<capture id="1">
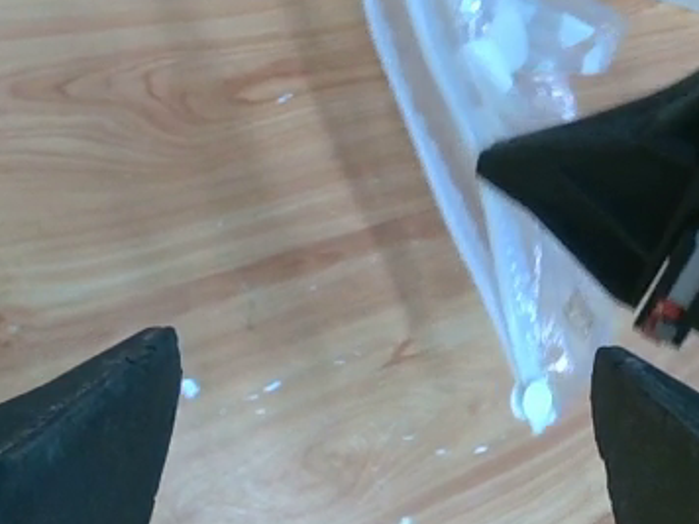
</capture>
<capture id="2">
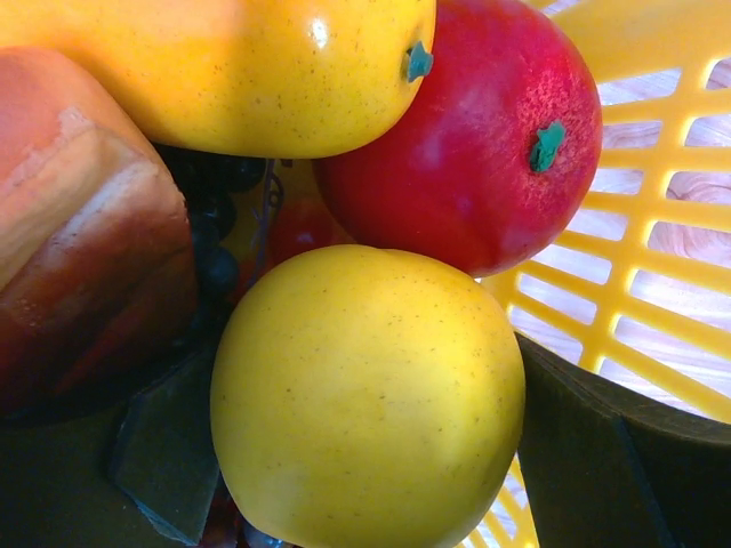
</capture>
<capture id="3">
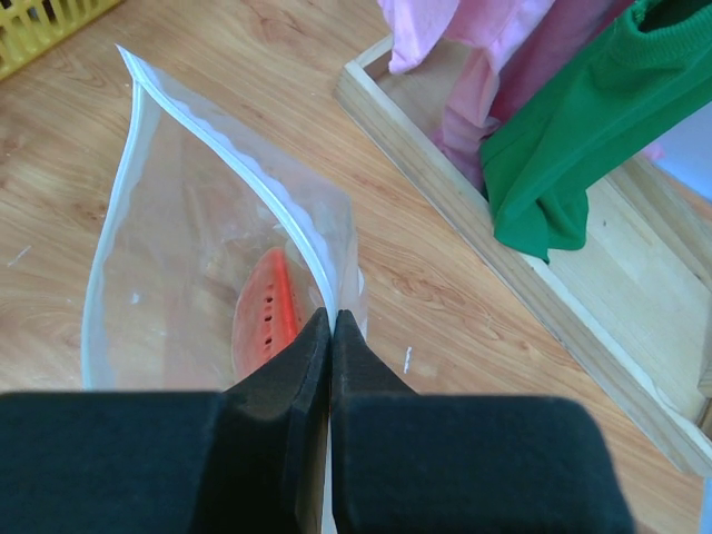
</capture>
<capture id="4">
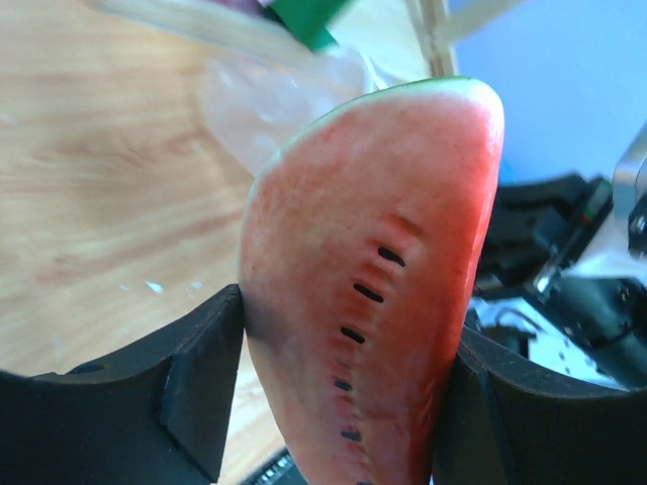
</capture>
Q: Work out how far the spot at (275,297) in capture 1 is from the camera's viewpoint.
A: 38.4 centimeters
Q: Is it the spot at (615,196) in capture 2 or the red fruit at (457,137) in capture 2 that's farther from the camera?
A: the spot at (615,196) in capture 2
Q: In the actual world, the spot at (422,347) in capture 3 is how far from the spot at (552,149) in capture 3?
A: 22.1 centimeters
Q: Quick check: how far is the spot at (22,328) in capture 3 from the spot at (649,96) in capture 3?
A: 45.1 centimeters
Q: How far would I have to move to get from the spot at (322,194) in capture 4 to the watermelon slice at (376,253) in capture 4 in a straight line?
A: 2.1 centimeters
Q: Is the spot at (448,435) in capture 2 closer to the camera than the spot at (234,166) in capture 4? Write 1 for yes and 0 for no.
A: 1
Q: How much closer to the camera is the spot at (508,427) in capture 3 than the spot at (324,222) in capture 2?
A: 11.8 centimeters
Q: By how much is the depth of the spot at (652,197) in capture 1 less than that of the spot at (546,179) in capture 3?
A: 9.2 centimeters
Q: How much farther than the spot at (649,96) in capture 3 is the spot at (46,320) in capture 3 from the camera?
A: 11.8 centimeters
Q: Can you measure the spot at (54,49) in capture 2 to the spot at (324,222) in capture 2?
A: 9.1 centimeters
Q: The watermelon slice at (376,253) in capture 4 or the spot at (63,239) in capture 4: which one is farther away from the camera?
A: the spot at (63,239) in capture 4
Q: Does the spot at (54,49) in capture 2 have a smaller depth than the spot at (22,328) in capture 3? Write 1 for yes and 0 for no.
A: 1
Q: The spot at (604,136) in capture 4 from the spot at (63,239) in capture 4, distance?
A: 77.7 centimeters
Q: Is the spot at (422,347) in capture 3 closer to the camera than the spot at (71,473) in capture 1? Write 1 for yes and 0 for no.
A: 0
